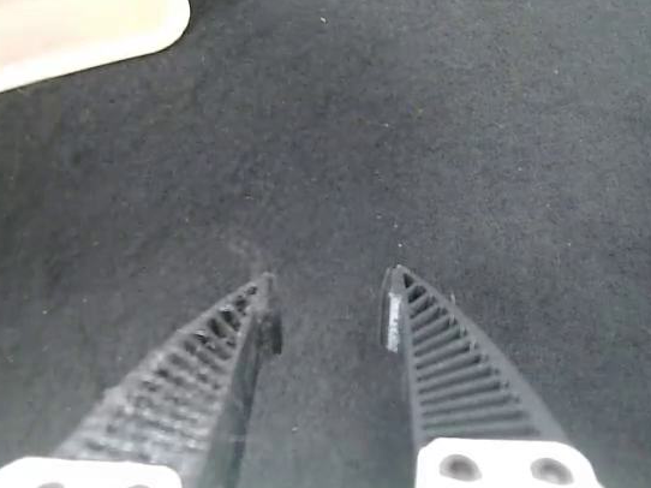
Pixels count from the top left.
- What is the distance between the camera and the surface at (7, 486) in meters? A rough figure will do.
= 0.07
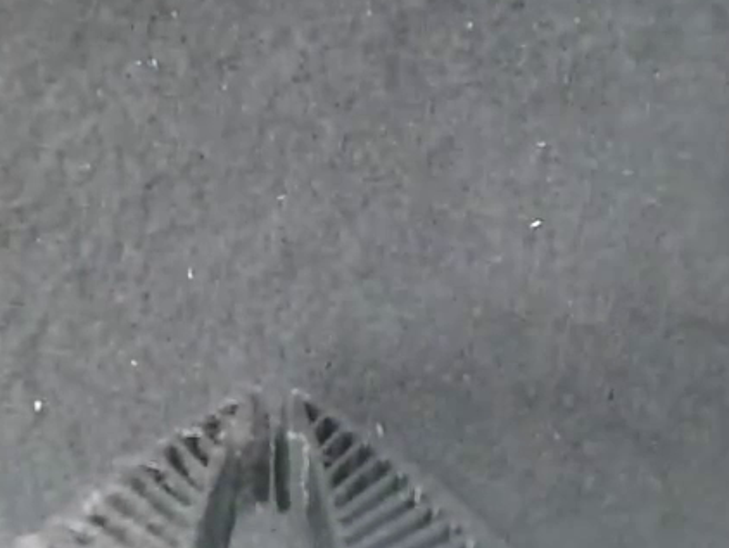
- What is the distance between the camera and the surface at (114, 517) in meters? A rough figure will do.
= 0.10
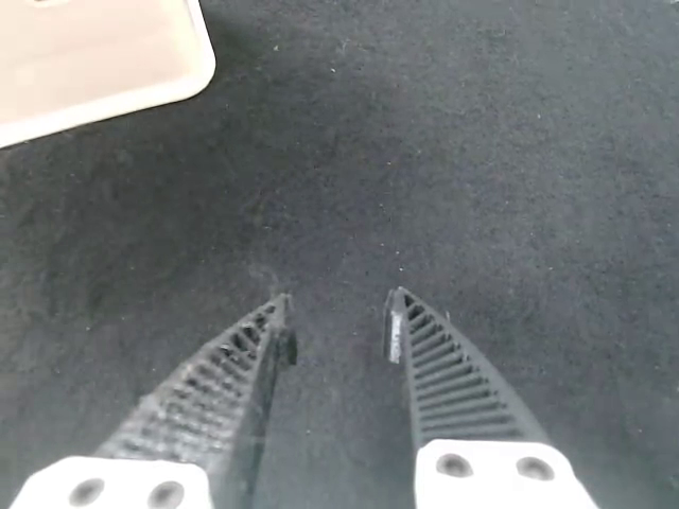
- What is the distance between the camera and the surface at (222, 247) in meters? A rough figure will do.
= 0.19
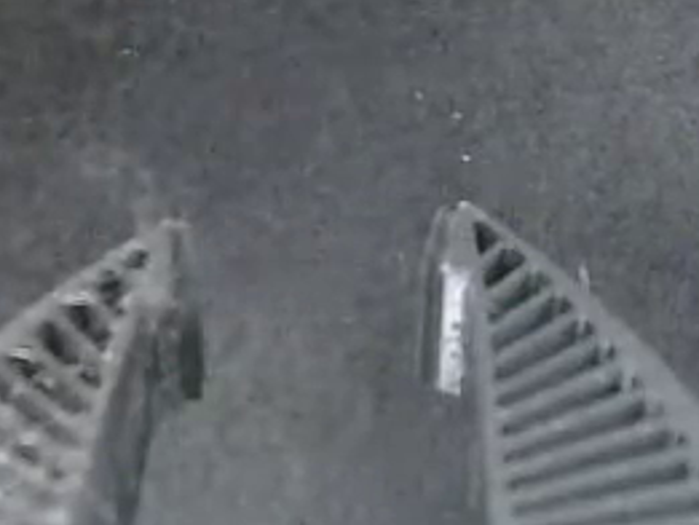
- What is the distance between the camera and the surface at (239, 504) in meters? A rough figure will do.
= 0.17
